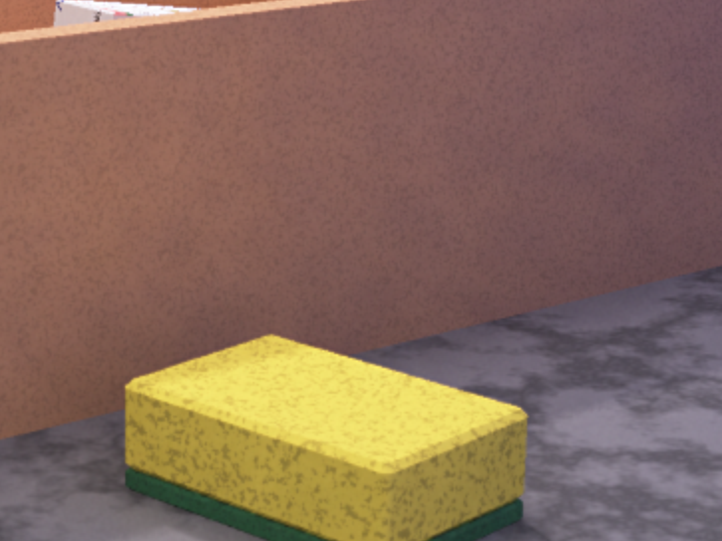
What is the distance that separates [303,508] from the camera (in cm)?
61.2

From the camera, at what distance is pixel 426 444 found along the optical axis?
0.607 m

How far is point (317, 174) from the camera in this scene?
0.750 meters

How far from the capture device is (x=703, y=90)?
865 millimetres

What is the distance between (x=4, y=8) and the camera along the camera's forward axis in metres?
0.996

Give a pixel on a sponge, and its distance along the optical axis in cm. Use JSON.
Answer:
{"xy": [327, 454], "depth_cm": 60.3}

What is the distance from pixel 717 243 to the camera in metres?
0.891

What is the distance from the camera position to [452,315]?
0.806 metres

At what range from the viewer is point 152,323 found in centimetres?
72.0
